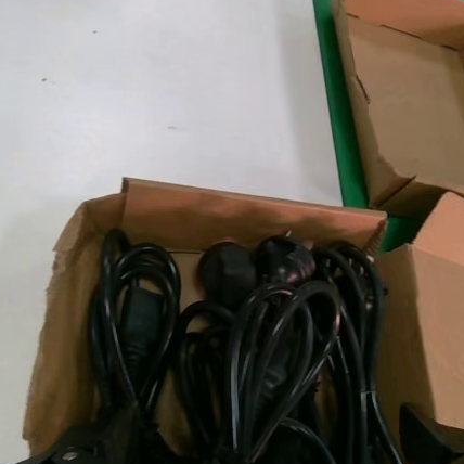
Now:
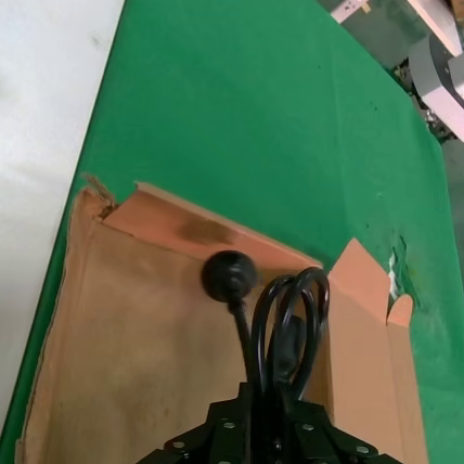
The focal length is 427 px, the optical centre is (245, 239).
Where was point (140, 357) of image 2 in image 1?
[384, 81]
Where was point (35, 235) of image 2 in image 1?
[306, 23]
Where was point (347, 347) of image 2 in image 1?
out of view
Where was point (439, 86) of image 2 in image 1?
out of view
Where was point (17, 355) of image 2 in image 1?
[321, 77]
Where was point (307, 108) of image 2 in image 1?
out of view
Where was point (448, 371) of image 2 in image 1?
out of view
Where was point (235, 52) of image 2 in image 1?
out of view
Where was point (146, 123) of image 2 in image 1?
out of view
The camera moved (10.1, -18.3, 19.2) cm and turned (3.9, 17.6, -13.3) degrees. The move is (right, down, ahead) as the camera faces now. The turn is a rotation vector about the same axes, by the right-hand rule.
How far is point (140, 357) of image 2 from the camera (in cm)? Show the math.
Same point in image 1: (384, 81)
Lens distortion: small
Corrected for the turn = (384, 81) rotated by (-3.9, -17.6, 13.3) degrees = (274, 140)
Shift in y = 140 - 357 = -217 px
Pixels from centre = 140 - 239 = -99 px
Depth = (focal length * move down - pixels from centre * move ahead) / shift = (427 * (-18.3) - (-99) * 19.2) / (-217) = (-7814.1 - (-1900.8)) / (-217) = -5913.3 / (-217) = 27.3 cm
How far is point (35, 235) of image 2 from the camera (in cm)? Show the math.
Same point in image 1: (306, 23)
Lens distortion: small
Corrected for the turn = (306, 23) rotated by (-3.9, -17.6, 13.3) degrees = (218, 65)
Shift in x = 218 - 35 = 183 px
Pixels from centre = 218 - 245 = -27 px
Depth = (focal length * move right - pixels from centre * move ahead) / shift = (427 * 10.1 - (-27) * 19.2) / 183 = (4312.7 - (-518.4)) / 183 = 4831.1 / 183 = 26.4 cm
